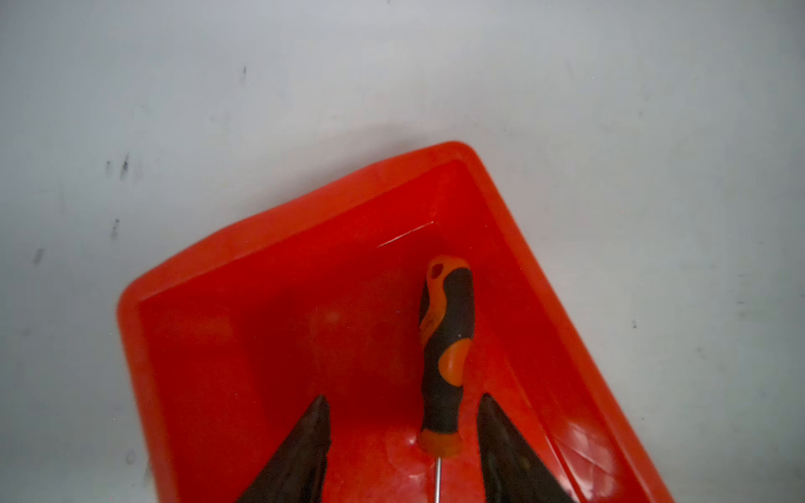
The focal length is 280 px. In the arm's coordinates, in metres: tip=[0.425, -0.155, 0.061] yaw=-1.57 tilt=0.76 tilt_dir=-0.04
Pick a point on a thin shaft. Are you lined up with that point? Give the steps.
Thin shaft: at (440, 467)
Going straight down, the gripper lands at: (394, 386)
Error right in the picture ~ 0.021 m
Error up in the picture ~ -0.032 m
Picture right, in the arm's axes = (cos(yaw), sin(yaw)) = (cos(-1.57), sin(-1.57)) = (0.001, -1.000)
Picture up, in the arm's axes = (-sin(yaw), cos(yaw)) = (1.000, 0.001)
Move = error right * picture right + error up * picture up = 0.021 * (0.001, -1.000) + (-0.032) * (1.000, 0.001) = (-0.032, -0.021) m
New position = tip + move = (0.425, -0.155) + (-0.032, -0.021) = (0.393, -0.176) m
Distance to move = sqrt((-0.032)**2 + (-0.021)**2) = 0.038 m
Lined up (within 0.02 m)? 0.038 >= 0.02, so no
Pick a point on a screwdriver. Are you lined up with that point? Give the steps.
Screwdriver: at (448, 297)
Going straight down, the gripper lands at: (394, 386)
Error right in the picture ~ 0.024 m
Error up in the picture ~ 0.037 m
Picture right, in the arm's axes = (cos(yaw), sin(yaw)) = (cos(-1.57), sin(-1.57)) = (0.001, -1.000)
Picture up, in the arm's axes = (-sin(yaw), cos(yaw)) = (1.000, 0.001)
Move = error right * picture right + error up * picture up = 0.024 * (0.001, -1.000) + 0.037 * (1.000, 0.001) = (0.037, -0.024) m
New position = tip + move = (0.425, -0.155) + (0.037, -0.024) = (0.462, -0.179) m
Distance to move = sqrt(0.037**2 + (-0.024)**2) = 0.044 m
Lined up (within 0.02 m)? 0.044 >= 0.02, so no
